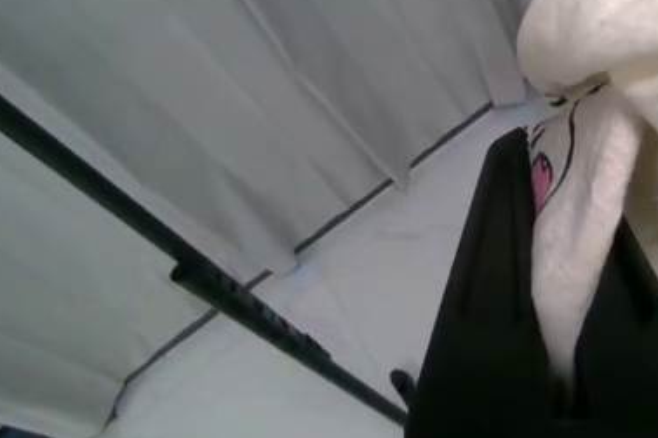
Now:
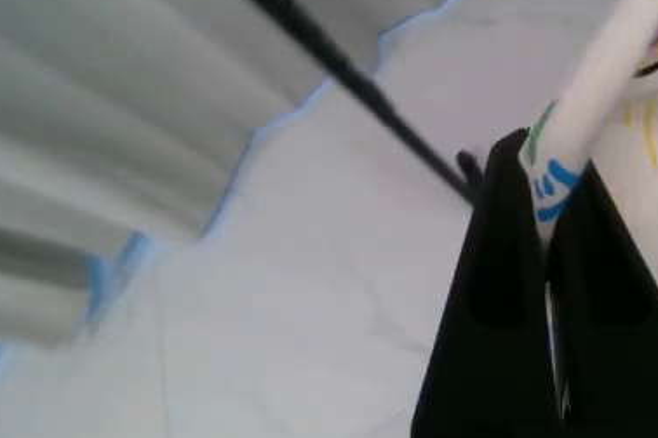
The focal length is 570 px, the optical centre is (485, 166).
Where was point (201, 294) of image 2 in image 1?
out of view
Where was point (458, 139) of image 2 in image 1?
[390, 357]
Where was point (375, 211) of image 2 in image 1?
out of view
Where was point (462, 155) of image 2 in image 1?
[395, 374]
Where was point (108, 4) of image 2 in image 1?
[24, 268]
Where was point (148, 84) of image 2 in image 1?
[59, 340]
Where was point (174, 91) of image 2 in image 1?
[87, 343]
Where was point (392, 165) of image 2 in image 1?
[324, 393]
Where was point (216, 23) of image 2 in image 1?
[137, 269]
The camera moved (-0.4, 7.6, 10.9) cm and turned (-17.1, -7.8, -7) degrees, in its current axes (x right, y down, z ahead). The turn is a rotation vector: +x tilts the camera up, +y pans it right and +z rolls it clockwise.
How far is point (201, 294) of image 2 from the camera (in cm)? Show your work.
In image 1: out of view, so can't triangulate
Depth by eye ≈ 132.6 cm
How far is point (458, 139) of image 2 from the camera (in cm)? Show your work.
In image 1: (390, 357)
Lens distortion: small
Corrected for the turn = (390, 357) rotated by (17.1, 7.8, 7) degrees = (460, 172)
Parallax in y = 172 − 139 = 33 px
Pixels from centre = 172 − 166 = 6 px
Depth = (focal length × move down − pixels from centre × move ahead) / parallax = (570 × 7.6 − 6 × 10.9) / 33 = (4332 − 65.4) / 33 = 4266.6 / 33 = 129.3 cm
